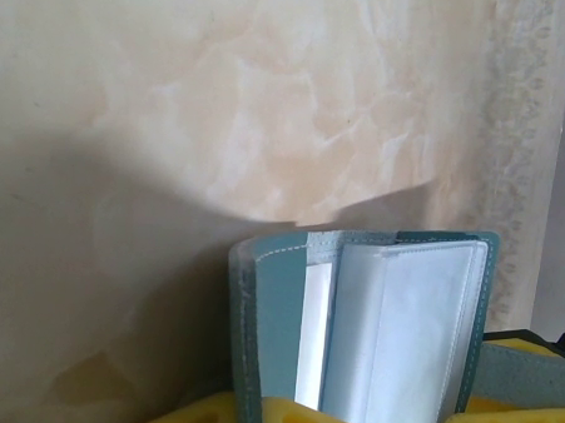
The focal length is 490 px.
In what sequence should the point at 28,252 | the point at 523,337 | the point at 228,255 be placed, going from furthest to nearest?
the point at 523,337, the point at 228,255, the point at 28,252

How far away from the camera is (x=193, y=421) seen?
0.252ft

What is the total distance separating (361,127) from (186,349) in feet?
0.253

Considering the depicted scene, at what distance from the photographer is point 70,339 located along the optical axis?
65 mm

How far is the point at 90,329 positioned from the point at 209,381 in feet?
0.105

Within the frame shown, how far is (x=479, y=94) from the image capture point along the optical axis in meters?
0.234

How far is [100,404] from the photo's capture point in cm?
7.0

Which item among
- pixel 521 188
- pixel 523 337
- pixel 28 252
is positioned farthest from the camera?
pixel 521 188

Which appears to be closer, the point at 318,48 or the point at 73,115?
the point at 73,115

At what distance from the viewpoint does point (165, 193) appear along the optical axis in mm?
77

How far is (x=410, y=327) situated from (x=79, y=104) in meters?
0.106

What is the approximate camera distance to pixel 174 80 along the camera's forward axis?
76mm

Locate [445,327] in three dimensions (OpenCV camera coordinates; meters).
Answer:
(0.049, 0.035, 0.152)

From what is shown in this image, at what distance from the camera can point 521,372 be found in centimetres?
17.8

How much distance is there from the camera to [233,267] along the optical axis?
86mm

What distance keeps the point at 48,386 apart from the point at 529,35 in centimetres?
34.0

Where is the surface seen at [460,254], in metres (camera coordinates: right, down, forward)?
(0.052, 0.013, 0.149)

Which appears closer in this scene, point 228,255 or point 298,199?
point 228,255

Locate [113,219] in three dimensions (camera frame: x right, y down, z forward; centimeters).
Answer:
(-2.4, 0.1, 6.9)

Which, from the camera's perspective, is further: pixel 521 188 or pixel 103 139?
pixel 521 188

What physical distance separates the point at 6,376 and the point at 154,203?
31mm

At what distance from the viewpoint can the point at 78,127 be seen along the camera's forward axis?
62mm
